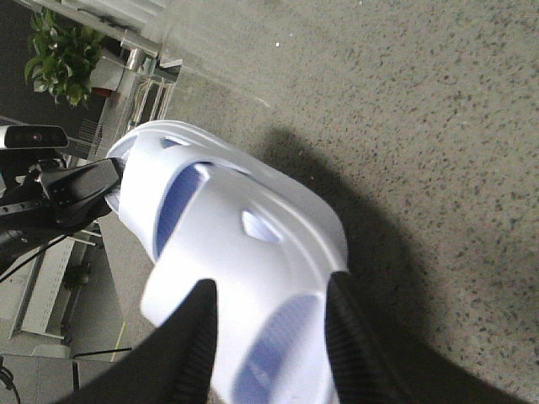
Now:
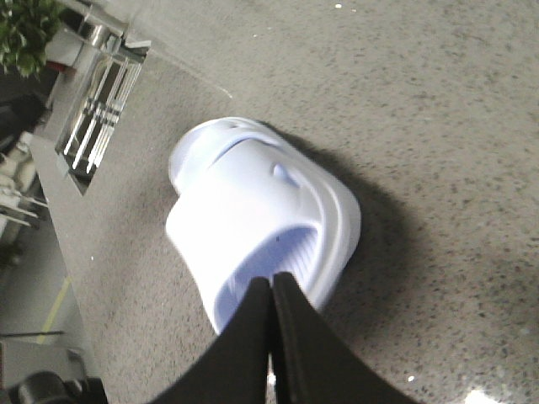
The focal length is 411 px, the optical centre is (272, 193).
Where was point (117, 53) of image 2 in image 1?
[153, 74]
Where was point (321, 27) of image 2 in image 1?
[342, 29]
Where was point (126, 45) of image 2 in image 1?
[161, 65]
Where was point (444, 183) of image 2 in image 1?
[486, 198]
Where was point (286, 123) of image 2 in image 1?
[311, 136]
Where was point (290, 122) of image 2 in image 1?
[314, 135]
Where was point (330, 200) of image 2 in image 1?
moved
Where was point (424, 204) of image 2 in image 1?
[465, 225]
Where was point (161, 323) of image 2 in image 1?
hidden
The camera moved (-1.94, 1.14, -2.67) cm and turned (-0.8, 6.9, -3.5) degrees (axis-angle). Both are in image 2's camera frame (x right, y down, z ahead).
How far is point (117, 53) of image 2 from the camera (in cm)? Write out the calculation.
In image 1: (153, 74)
Lens distortion: small
With the camera's turn undone = (153, 74) rotated by (0.8, -6.9, 3.5) degrees = (105, 54)
Disparity in x = 105 - 117 = -12 px
Pixels from centre = 105 - 272 = -167 px
Depth = (focal length * move right - pixels from centre * move ahead) / disparity = (411 * (-1.94) - (-167) * (-2.67)) / (-12) = (-797.34 - 445.89) / (-12) = -1243.23 / (-12) = 103.6 cm
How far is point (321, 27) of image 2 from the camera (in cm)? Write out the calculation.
In image 1: (342, 29)
Lens distortion: small
With the camera's turn undone = (342, 29) rotated by (0.8, -6.9, 3.5) degrees = (302, 28)
Disparity in x = 302 - 321 = -19 px
Pixels from centre = 302 - 272 = 30 px
Depth = (focal length * move right - pixels from centre * move ahead) / disparity = (411 * (-1.94) - 30 * (-2.67)) / (-19) = (-797.34 - (-80.1)) / (-19) = -717.24 / (-19) = 37.7 cm
